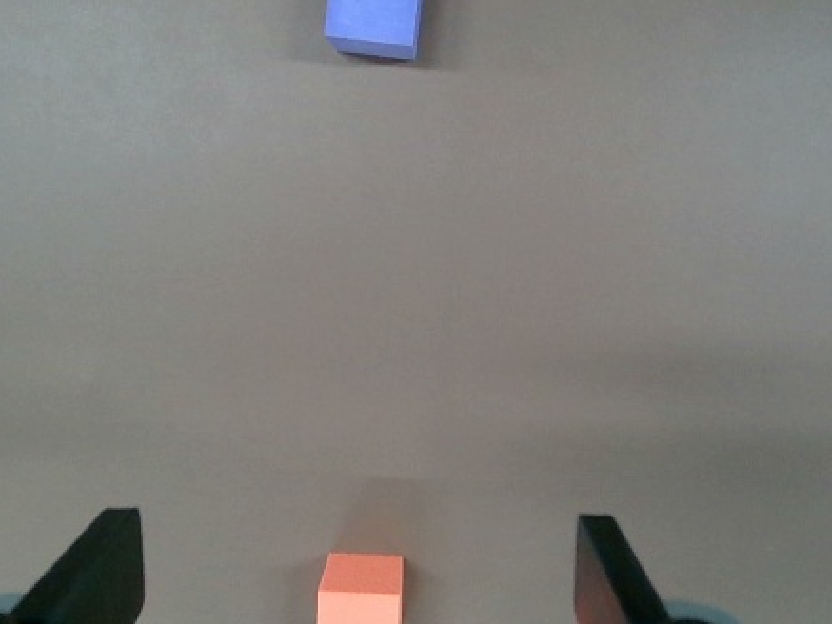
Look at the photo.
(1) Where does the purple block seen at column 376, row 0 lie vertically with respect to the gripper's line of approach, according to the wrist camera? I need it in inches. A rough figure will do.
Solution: Looking through the wrist camera, the vertical separation between the gripper's forward line and the purple block seen at column 376, row 0 is 8in up.
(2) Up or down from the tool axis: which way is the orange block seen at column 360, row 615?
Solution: In the tool frame, the vertical direction toward the orange block seen at column 360, row 615 is down.
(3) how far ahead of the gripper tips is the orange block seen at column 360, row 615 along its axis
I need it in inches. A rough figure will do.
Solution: Along where the gripper points, the separation between its tips and the orange block seen at column 360, row 615 is 14in.
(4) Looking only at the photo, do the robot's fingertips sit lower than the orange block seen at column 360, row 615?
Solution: No.
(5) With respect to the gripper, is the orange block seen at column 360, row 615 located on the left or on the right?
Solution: To center on the orange block seen at column 360, row 615, the arm must translate left.
